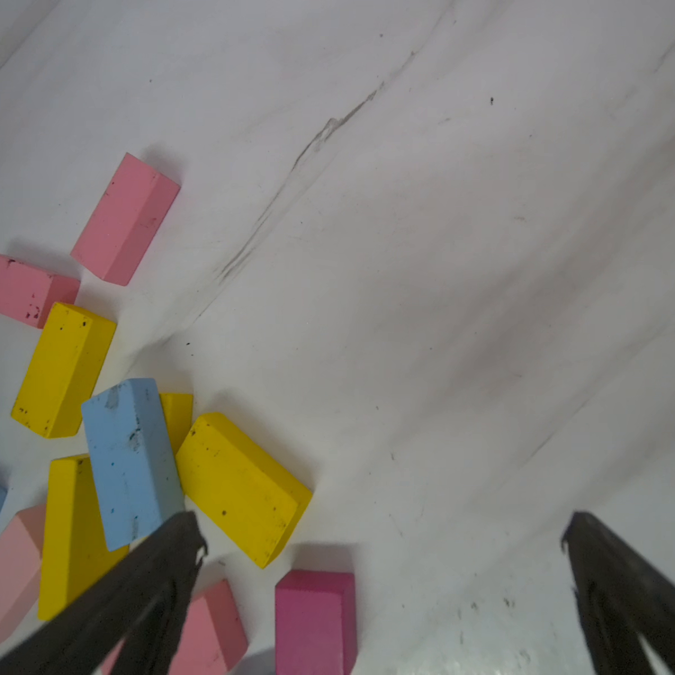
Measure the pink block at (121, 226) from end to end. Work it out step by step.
Real size ≈ 6.0 cm
Opposite edges: (95, 275), (154, 169)
Size in pixels = sqrt((154 - 95)^2 + (275 - 169)^2) = 121 px
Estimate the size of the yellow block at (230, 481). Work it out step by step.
Real size ≈ 6.2 cm
Opposite edges: (184, 441), (291, 534)
Size in pixels = sqrt((291 - 184)^2 + (534 - 441)^2) = 142 px
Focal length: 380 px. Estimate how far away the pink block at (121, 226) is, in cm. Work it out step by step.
Depth = focal length * real size / size in pixels = 380 * 6.0 / 121 = 18.8 cm
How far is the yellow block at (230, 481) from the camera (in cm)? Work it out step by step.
Depth = focal length * real size / size in pixels = 380 * 6.2 / 142 = 16.6 cm
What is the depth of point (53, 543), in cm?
16.3
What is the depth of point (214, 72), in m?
0.22
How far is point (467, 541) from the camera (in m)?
0.15
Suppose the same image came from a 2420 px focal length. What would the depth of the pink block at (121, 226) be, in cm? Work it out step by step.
Depth = focal length * real size / size in pixels = 2420 * 6.0 / 121 = 120.0 cm
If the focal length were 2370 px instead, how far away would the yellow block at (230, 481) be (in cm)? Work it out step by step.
Depth = focal length * real size / size in pixels = 2370 * 6.2 / 142 = 103.5 cm
